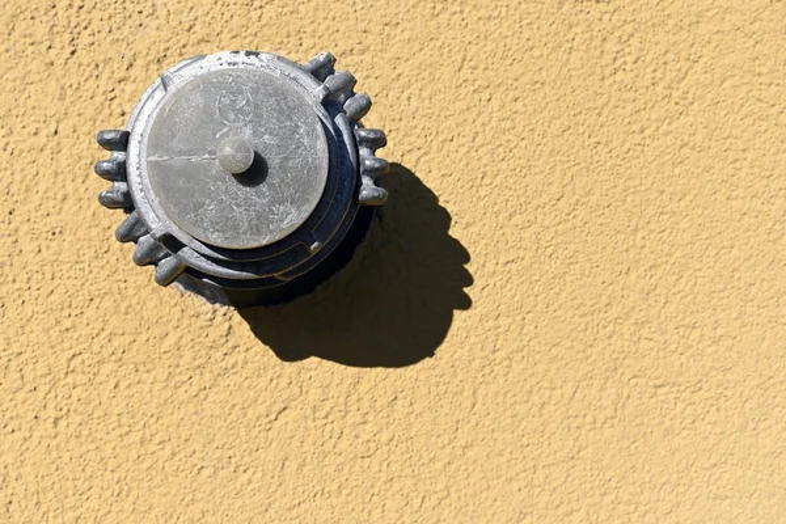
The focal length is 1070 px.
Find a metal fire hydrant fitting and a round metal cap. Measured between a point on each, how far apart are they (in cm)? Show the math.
Metal fire hydrant fitting: at (245, 174), depth ≈ 46.8 cm
Round metal cap: at (236, 157), depth ≈ 45.7 cm
Difference in the image plane ≈ 0.7 cm
Depth difference = 46.8 − 45.7 = 1.1 cm
Distance = √(difference in the image plane² + depth difference²) = √(0.7² + 1.1²) = 1.3 cm
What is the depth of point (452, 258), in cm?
60.6
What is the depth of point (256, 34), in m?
0.599
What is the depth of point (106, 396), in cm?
58.7
